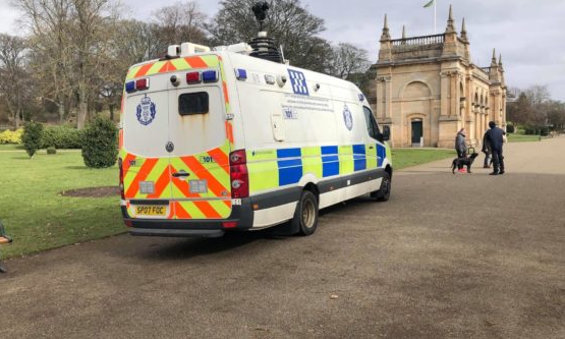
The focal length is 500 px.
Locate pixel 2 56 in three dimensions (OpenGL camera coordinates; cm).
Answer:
(-3571, 1441, -6339)

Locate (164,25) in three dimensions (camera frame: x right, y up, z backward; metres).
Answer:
(-13.69, 16.64, -57.74)

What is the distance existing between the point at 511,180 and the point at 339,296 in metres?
12.7

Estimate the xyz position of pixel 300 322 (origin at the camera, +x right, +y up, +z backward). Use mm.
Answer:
(159, -1324, -4311)

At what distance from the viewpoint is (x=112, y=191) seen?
44.7 feet

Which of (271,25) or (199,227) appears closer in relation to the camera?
(199,227)

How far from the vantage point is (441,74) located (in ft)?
148

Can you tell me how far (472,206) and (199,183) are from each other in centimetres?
664

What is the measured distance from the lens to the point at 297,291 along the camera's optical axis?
5135 millimetres

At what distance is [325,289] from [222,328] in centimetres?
136

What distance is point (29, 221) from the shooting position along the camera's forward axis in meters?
9.58

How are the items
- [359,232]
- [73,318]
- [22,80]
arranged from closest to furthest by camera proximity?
[73,318], [359,232], [22,80]

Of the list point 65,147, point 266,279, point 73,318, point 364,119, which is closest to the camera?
point 73,318

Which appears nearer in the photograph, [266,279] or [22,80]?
[266,279]

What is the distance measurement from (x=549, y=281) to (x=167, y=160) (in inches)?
189

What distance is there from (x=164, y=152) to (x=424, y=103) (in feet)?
141

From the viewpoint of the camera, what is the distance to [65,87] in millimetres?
42910

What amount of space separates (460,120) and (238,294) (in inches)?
1722

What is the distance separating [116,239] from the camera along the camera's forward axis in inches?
321

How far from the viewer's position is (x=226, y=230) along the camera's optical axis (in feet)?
21.2

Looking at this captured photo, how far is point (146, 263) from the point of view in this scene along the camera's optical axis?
260 inches

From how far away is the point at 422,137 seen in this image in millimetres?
47116

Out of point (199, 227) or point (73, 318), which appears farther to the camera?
point (199, 227)
